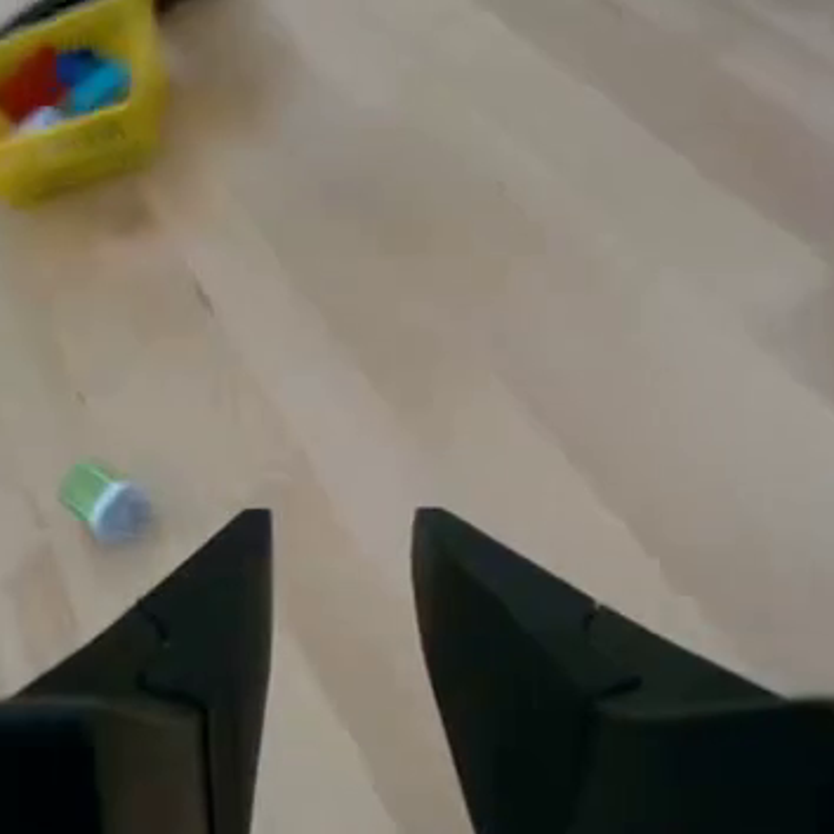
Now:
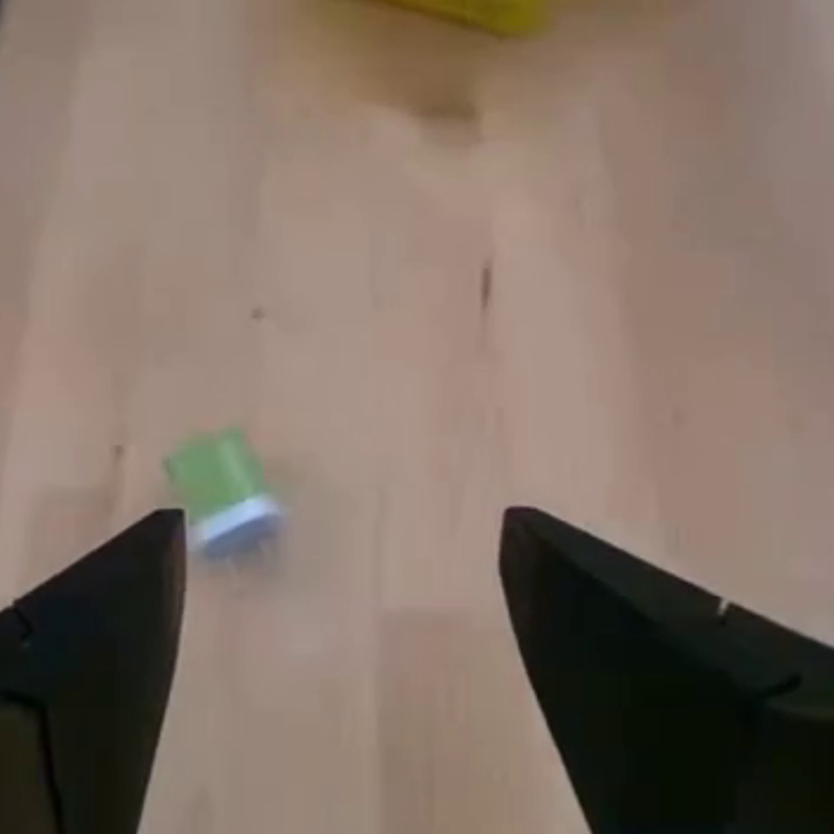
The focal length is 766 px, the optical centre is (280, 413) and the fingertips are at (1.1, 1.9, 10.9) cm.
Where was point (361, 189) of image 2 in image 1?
[106, 293]
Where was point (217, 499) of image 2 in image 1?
[93, 496]
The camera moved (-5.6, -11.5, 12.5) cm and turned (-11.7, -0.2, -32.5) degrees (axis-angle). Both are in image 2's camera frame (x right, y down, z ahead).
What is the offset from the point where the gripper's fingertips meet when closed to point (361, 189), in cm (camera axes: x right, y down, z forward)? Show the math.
Match in image 1: (106, 293)
Lens distortion: small
With the camera's turn undone = (106, 293) rotated by (11.7, 0.2, 32.5) degrees = (240, 52)
Disparity in y = 52 - 189 = -137 px
Pixels from centre = 52 - 413 = -361 px
Depth = (focal length * move down - pixels from centre * move ahead) / disparity = (766 * (-11.5) - (-361) * 12.5) / (-137) = (-8809 - (-4512.5)) / (-137) = -4296.5 / (-137) = 31.4 cm
Right of the camera = (x - centre x) * depth / focal length = (361 - 280) * 31.4 / 766 = 3.3 cm
Down from the camera = (y - centre y) * depth / focal length = (189 - 413) * 31.4 / 766 = -9.2 cm
Offset = (right, down, depth) - fingertips = (3.3, -9.2, 31.4) - (1.1, 1.9, 10.9) = (2.2, -11.1, 20.5) cm
Would closing now pinch that exact spot? no
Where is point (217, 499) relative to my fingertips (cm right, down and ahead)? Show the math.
Match in image 1: (93, 496)
Lens distortion: small
With the camera's turn undone = (93, 496) rotated by (11.7, 0.2, 32.5) degrees = (122, 233)
Disparity in y = 233 - 499 = -266 px
Pixels from centre = 233 - 413 = -180 px
Depth = (focal length * move down - pixels from centre * move ahead) / disparity = (766 * (-11.5) - (-180) * 12.5) / (-266) = (-8809 - (-2250)) / (-266) = -6559 / (-266) = 24.7 cm
Right of the camera = (x - centre x) * depth / focal length = (217 - 280) * 24.7 / 766 = -2.0 cm
Down from the camera = (y - centre y) * depth / focal length = (499 - 413) * 24.7 / 766 = 2.8 cm
Offset = (right, down, depth) - fingertips = (-2.0, 2.8, 24.7) - (1.1, 1.9, 10.9) = (-3.1, 0.9, 13.8) cm
Would closing now pinch that exact spot? no
